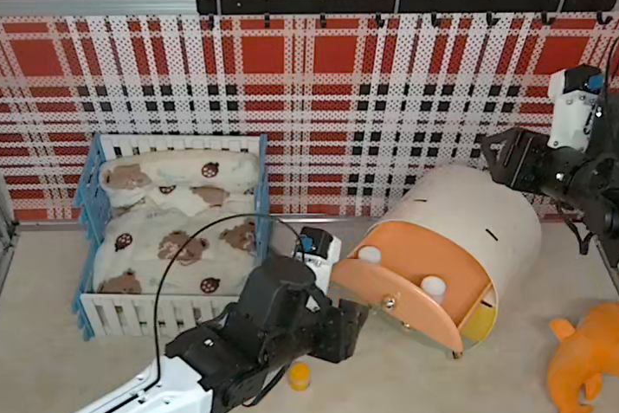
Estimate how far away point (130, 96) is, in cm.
108.8
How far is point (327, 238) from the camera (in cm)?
70.7
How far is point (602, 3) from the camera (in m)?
0.905
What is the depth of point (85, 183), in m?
1.033
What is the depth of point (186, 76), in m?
1.050
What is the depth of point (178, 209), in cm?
114.0
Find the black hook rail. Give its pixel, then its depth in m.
(209, 7), 0.898 m
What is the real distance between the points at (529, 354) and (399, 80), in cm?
50.3
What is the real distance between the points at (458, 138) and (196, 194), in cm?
48.4
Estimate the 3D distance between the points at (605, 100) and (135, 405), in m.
0.523
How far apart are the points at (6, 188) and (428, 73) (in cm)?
82.4
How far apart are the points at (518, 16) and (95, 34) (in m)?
0.647
